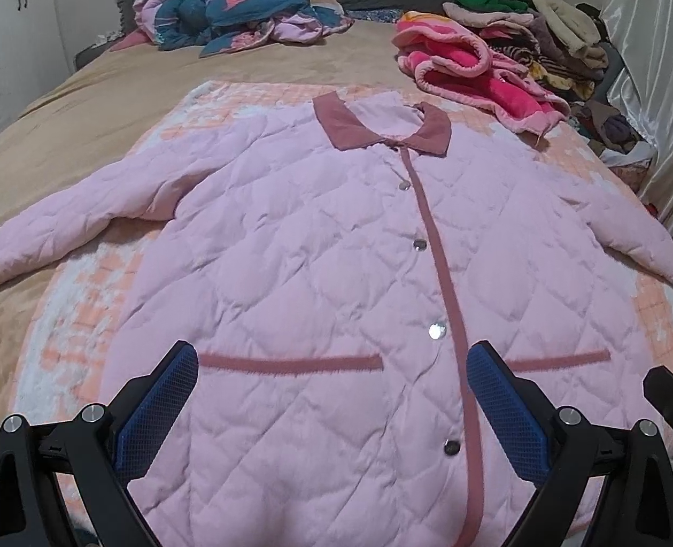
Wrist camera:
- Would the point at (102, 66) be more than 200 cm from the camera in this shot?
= no
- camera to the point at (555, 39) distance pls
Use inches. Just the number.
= 42.6
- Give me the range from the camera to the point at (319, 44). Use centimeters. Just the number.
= 95.7
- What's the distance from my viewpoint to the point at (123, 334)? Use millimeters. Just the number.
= 236
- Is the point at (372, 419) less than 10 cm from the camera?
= no
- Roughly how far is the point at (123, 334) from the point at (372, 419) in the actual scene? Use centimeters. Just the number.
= 21.4
